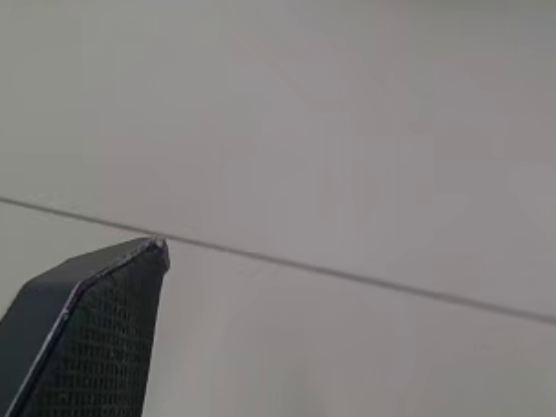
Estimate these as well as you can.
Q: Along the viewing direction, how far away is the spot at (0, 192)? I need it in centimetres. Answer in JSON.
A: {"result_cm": 23.4}
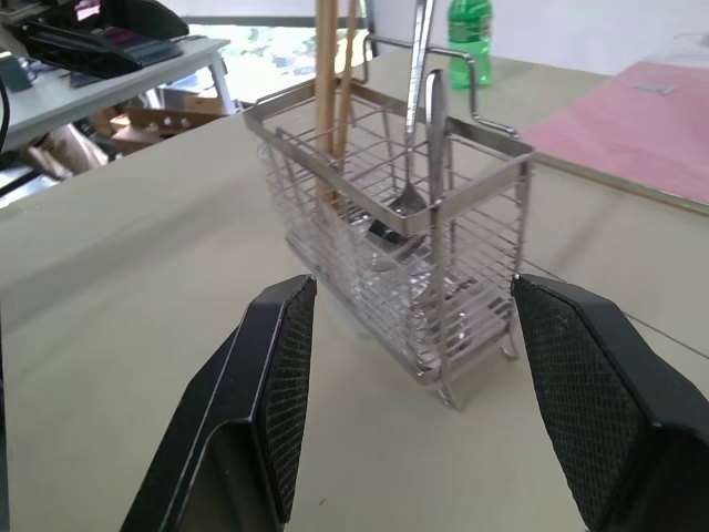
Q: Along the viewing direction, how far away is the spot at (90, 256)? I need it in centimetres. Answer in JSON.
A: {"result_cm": 46.7}
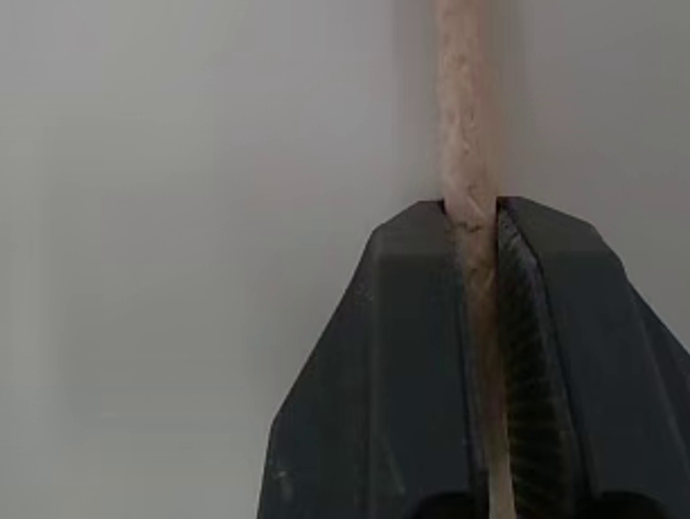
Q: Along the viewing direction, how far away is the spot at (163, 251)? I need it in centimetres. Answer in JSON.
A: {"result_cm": 10.4}
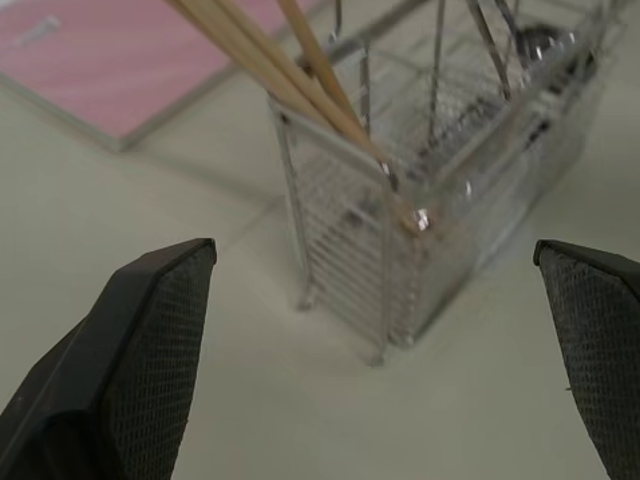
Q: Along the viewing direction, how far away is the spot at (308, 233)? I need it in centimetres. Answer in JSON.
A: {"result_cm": 25.7}
